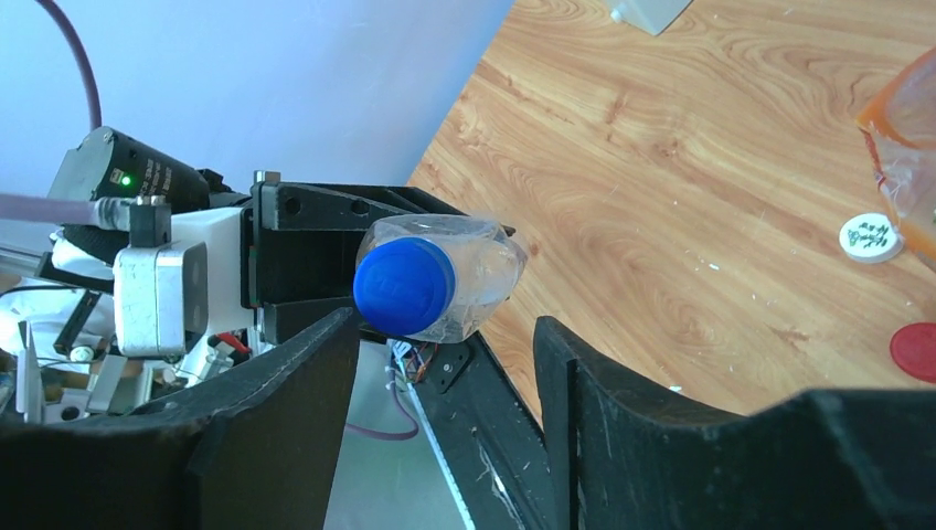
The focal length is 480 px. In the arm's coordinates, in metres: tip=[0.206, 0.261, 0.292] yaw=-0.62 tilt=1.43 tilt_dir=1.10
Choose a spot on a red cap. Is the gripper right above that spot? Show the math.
Red cap: pixel (905, 342)
Spot straight below the gripper: (444, 319)
Error right in the image ≈ 0.085 m
Error up in the image ≈ 0.031 m (measured in the arm's xy plane; from this camera angle, the point appears below the landing spot)
Image right, in the arm's axes = (cos(yaw), sin(yaw)) = (cos(-0.62), sin(-0.62)) = (0.814, -0.581)
Image up, in the arm's axes = (-sin(yaw), cos(yaw)) = (0.581, 0.814)
Move = error right × image right + error up × image up = 0.085 × (0.814, -0.581) + 0.031 × (0.581, 0.814) = (0.087, -0.024) m
Goal = tip + move = (0.206, 0.261) + (0.087, -0.024) = (0.293, 0.237) m
Distance to move = √(0.087² + (-0.024)²) = 0.090 m
Lined up (within 0.02 m)? 0.090 ≥ 0.02, so no
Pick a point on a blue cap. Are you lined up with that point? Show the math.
Blue cap: pixel (404, 276)
Spot straight below the gripper: (444, 319)
Error right in the image ≈ 0.001 m
Error up in the image ≈ 0.009 m
Image right, in the arm's axes = (cos(yaw), sin(yaw)) = (cos(-0.62), sin(-0.62)) = (0.814, -0.581)
Image up, in the arm's axes = (-sin(yaw), cos(yaw)) = (0.581, 0.814)
Move = error right × image right + error up × image up = 0.001 × (0.814, -0.581) + 0.009 × (0.581, 0.814) = (0.006, 0.007) m
Goal = tip + move = (0.206, 0.261) + (0.006, 0.007) = (0.212, 0.268) m
Distance to move = √(0.006² + 0.007²) = 0.009 m
Lined up (within 0.02 m)? 0.009 < 0.02, so yes
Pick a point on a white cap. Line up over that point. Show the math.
White cap: pixel (869, 237)
Spot straight below the gripper: (444, 319)
Error right in the image ≈ 0.090 m
Error up in the image ≈ 0.095 m
Image right, in the arm's axes = (cos(yaw), sin(yaw)) = (cos(-0.62), sin(-0.62)) = (0.814, -0.581)
Image up, in the arm's axes = (-sin(yaw), cos(yaw)) = (0.581, 0.814)
Move = error right × image right + error up × image up = 0.090 × (0.814, -0.581) + 0.095 × (0.581, 0.814) = (0.128, 0.025) m
Goal = tip + move = (0.206, 0.261) + (0.128, 0.025) = (0.334, 0.286) m
Distance to move = √(0.128² + 0.025²) = 0.130 m
Lined up to begin with (within 0.02 m)? 0.130 ≥ 0.02, so no
